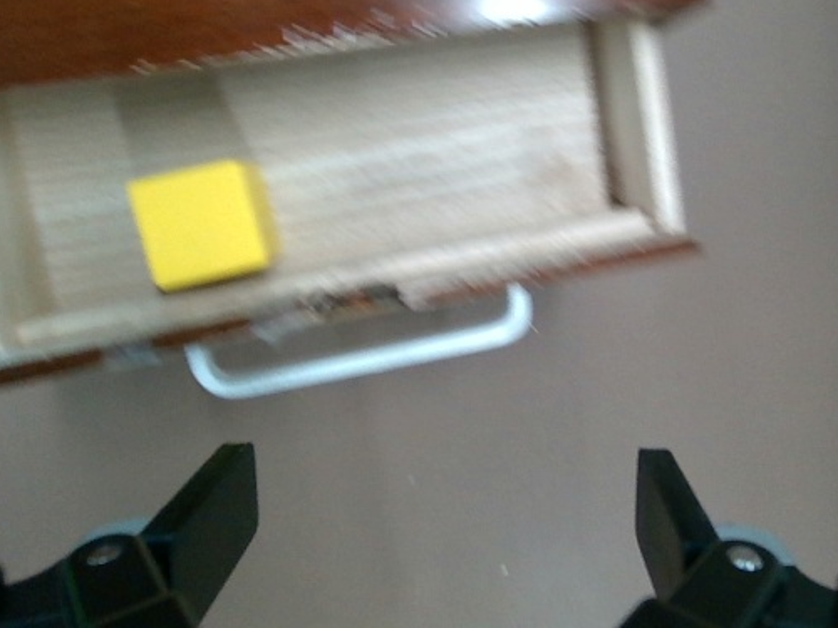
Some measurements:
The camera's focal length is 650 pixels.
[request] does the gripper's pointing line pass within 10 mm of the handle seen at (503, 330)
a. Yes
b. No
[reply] b
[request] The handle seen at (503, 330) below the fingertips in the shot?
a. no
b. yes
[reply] a
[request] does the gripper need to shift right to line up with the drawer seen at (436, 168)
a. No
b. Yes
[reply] a
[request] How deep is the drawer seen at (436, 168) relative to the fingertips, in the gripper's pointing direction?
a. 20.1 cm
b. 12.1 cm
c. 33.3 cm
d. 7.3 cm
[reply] a
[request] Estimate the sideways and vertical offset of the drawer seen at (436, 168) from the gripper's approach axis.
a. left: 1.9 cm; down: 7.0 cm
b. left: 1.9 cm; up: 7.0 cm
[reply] b
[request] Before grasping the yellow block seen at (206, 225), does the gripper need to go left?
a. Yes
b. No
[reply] a
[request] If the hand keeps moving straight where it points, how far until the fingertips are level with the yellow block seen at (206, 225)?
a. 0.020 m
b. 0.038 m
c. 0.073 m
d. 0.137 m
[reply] d
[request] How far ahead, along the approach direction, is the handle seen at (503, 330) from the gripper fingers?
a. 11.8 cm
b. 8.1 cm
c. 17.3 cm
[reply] c
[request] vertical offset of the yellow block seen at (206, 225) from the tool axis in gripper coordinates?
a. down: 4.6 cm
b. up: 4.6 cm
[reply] b
